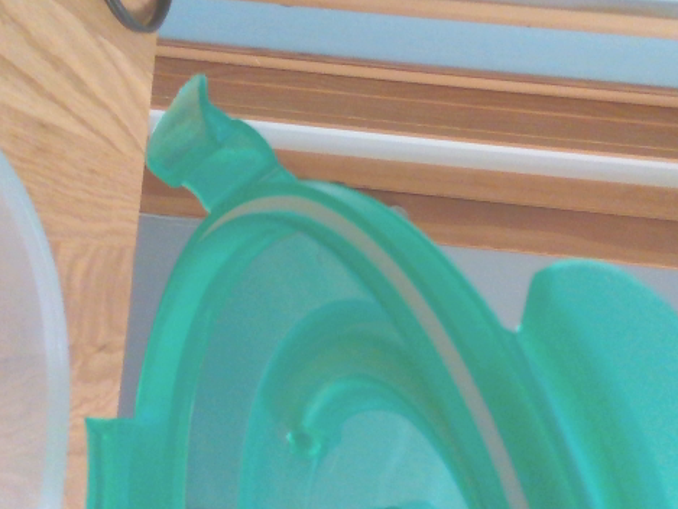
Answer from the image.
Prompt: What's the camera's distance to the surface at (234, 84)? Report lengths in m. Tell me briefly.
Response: Looks like 2.08 meters.

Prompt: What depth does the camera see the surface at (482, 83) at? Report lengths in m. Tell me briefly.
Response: Looks like 2.02 meters.

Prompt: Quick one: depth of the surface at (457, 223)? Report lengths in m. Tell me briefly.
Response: Its depth is about 2.61 meters.

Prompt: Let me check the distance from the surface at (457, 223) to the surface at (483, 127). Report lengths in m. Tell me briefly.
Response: 0.52 meters or so.

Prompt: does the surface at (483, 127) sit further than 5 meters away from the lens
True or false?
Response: False

